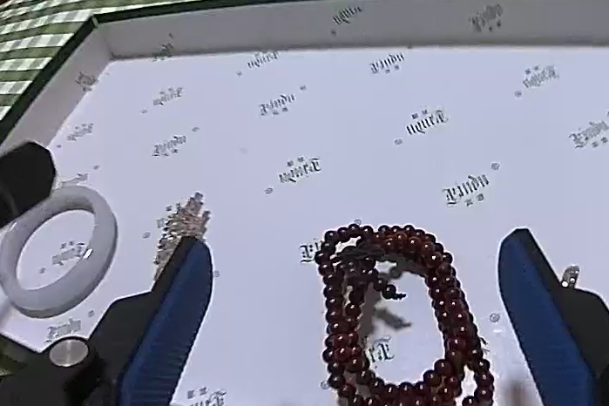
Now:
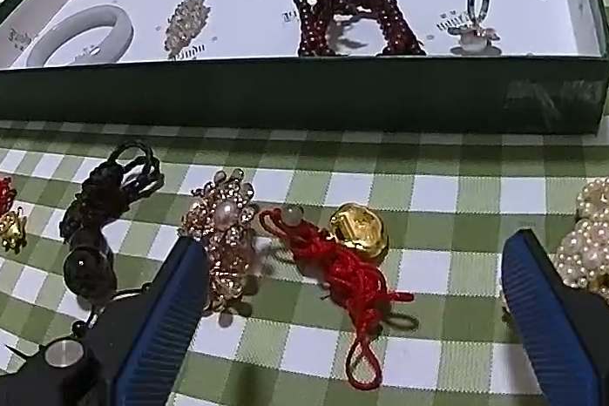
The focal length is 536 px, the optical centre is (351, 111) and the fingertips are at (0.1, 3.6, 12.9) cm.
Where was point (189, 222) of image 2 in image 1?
out of view
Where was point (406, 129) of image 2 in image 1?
out of view
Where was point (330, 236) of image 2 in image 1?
out of view
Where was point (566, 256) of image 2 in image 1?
out of view
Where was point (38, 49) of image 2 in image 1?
[13, 234]
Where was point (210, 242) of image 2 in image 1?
out of view
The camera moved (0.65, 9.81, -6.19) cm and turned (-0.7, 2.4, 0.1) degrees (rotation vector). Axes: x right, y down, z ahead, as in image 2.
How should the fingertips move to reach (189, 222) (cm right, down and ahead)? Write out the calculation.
In image 1: out of view, so can't triangulate
Depth: about 16.6 cm
Right of the camera: about -5.3 cm
Down from the camera: about 3.6 cm
Offset = (right, down, depth) - fingertips = (-5.3, 3.6, 16.6) - (0.1, 3.6, 12.9) = (-5.4, 0.0, 3.7) cm
Between the fingers? no
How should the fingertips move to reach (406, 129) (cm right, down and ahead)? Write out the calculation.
In image 1: out of view, so can't triangulate
Depth: about 19.2 cm
Right of the camera = (x - centre x) * depth / focal length = (406 - 351) * 19.2 / 536 = 2.0 cm
Down from the camera = (y - centre y) * depth / focal length = (129 - 111) * 19.2 / 536 = 0.6 cm
Offset = (right, down, depth) - fingertips = (2.0, 0.6, 19.2) - (0.1, 3.6, 12.9) = (1.9, -3.0, 6.3) cm
Between the fingers? no
